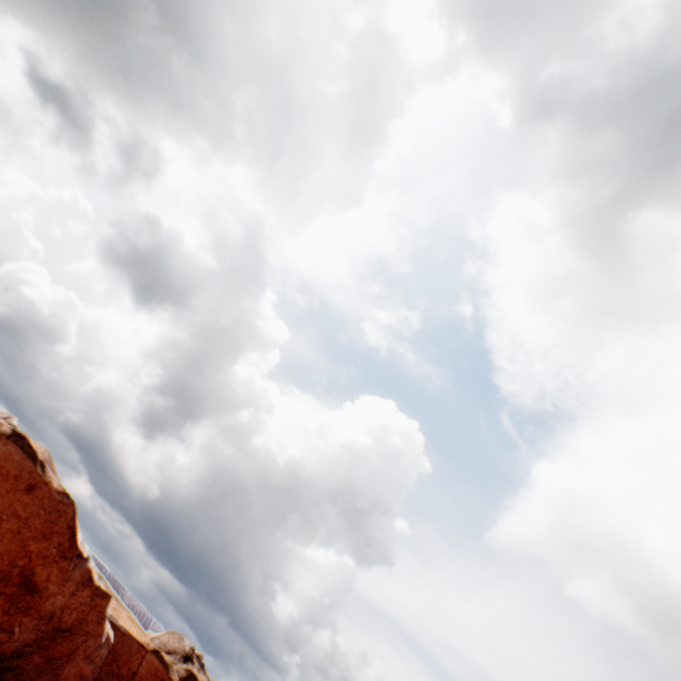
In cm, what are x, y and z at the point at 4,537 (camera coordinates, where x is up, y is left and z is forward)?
(-675, 1151, 1390)

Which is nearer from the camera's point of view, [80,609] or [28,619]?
[28,619]

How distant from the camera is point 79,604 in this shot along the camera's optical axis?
64.1 feet

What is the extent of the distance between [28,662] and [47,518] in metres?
10.6

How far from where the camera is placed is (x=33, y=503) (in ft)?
47.3

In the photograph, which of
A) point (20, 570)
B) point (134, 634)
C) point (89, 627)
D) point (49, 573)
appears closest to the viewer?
point (20, 570)

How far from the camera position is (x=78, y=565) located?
17922mm

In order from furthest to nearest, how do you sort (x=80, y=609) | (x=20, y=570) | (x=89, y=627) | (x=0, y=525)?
(x=89, y=627)
(x=80, y=609)
(x=20, y=570)
(x=0, y=525)

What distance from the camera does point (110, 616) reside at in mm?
32362

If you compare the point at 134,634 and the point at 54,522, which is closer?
the point at 54,522

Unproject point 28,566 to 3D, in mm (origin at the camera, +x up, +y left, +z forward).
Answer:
(-8566, 11840, 15414)

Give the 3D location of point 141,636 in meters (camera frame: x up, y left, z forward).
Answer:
(-26.30, 17.79, 36.98)

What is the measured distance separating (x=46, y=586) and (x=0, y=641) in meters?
2.86

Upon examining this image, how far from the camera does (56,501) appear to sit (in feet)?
50.3

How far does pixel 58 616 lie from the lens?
61.3 ft

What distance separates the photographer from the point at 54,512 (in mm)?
15372

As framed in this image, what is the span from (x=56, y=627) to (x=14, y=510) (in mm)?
9795

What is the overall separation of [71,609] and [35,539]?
679 cm

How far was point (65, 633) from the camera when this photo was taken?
65.5 feet

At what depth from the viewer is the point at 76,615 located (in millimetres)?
19801

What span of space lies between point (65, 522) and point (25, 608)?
418 centimetres

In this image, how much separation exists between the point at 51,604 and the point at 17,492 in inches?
293

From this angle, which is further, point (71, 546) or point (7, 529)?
point (71, 546)
